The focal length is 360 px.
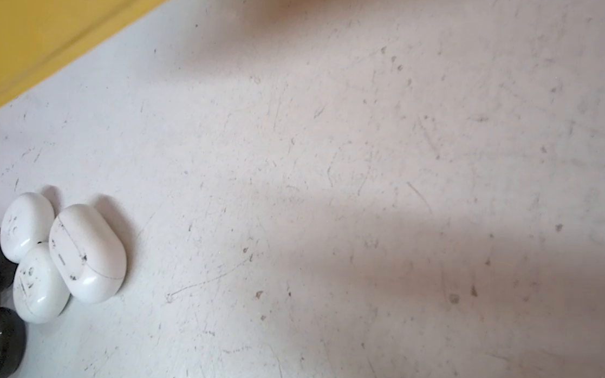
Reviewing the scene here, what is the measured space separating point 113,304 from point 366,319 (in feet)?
0.492

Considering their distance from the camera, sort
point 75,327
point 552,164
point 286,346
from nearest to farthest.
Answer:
point 552,164, point 286,346, point 75,327

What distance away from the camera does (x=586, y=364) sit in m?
0.109

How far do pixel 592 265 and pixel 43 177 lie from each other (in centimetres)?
33.2

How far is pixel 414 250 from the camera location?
0.136 meters

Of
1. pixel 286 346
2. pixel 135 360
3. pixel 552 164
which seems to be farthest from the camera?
pixel 135 360

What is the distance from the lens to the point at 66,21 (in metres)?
0.075

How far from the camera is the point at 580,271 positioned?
0.379ft

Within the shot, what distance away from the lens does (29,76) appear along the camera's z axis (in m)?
0.090

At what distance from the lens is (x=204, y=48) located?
0.215 metres

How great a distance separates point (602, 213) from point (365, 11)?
11.2cm

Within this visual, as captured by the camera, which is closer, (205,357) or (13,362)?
(205,357)

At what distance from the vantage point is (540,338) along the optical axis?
115mm

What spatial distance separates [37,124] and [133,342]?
0.739ft

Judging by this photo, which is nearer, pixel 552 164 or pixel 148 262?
pixel 552 164

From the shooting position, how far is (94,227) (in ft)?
0.638

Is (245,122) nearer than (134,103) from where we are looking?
Yes

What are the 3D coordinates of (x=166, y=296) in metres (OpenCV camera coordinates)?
(-0.073, 0.053, 0.181)

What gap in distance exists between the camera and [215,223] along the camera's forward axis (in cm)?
17.9

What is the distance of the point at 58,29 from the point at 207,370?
0.139 metres

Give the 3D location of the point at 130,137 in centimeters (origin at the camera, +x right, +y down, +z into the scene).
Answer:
(-11.4, -3.1, 22.9)

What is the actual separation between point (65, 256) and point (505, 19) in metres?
0.230

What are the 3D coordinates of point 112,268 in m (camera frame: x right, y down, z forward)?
(-0.104, 0.040, 0.183)
